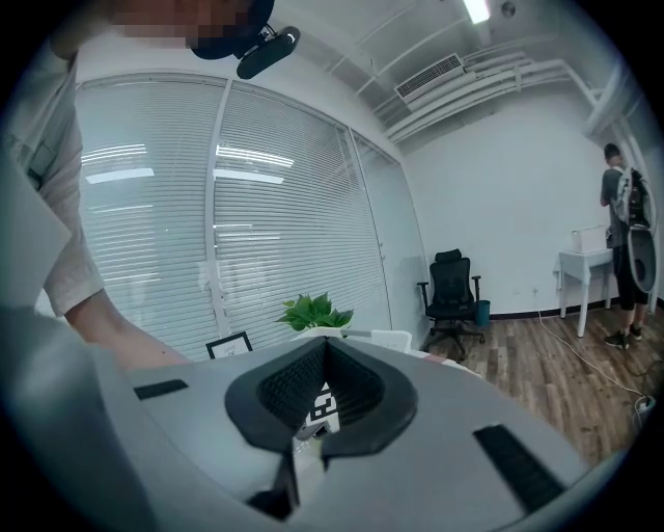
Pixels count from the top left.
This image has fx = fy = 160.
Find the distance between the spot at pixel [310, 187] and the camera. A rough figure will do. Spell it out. eighty-seven centimetres
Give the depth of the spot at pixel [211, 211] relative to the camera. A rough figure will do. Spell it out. fifty-one centimetres
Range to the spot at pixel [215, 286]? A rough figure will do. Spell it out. fifty centimetres
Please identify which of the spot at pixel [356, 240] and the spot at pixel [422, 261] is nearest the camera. the spot at pixel [356, 240]
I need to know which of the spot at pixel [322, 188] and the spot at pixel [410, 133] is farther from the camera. the spot at pixel [410, 133]
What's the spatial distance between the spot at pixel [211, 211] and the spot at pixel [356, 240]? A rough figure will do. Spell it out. eighty-four centimetres
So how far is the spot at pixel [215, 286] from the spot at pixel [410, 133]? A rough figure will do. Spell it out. two hundred seventy-four centimetres
